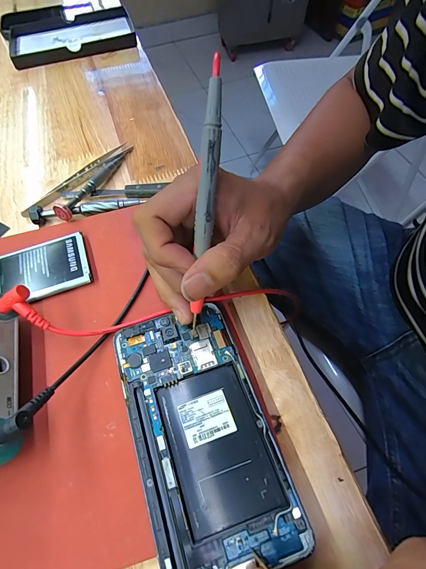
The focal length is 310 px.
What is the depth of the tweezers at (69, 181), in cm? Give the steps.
Opposite edges: (23, 217), (128, 143)
Physical size parallel to the image plane ~ 12.9 cm
Apparent size = sqrt((128 - 23)**2 + (217 - 143)**2) = 128 px
Distance from the camera = focal length * physical size / apparent size = 310 * 12.9 / 128 = 31.2 cm
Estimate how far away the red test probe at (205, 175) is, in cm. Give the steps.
Opposite edges: (218, 51), (193, 332)
Physical size parallel to the image plane ~ 16.4 cm
Apparent size = sqrt((218 - 193)**2 + (332 - 51)**2) = 282 px
Distance from the camera = focal length * physical size / apparent size = 310 * 16.4 / 282 = 18.0 cm
